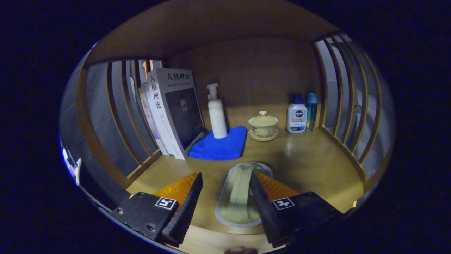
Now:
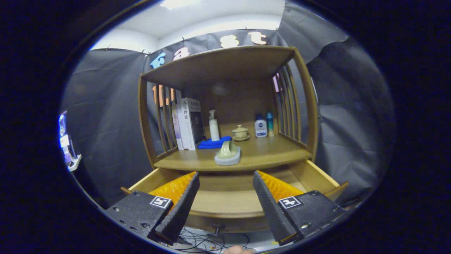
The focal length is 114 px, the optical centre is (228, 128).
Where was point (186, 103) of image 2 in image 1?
[156, 80]
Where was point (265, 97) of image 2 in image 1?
[304, 68]
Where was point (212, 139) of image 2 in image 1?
[215, 135]
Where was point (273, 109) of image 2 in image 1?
[317, 88]
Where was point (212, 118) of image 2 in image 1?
[213, 97]
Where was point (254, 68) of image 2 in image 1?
[292, 17]
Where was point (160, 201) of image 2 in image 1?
on the gripper
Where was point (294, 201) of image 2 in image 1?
on the gripper
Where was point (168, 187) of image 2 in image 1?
on the gripper
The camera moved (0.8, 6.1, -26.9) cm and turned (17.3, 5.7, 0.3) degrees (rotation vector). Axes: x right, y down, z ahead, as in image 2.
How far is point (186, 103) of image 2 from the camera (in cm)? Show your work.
Same point in image 1: (156, 80)
Lens distortion: too large to triangulate
Estimated depth: about 46.7 cm
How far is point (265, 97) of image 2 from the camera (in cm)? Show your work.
Same point in image 1: (304, 68)
Lens distortion: too large to triangulate
Estimated depth: about 58.6 cm
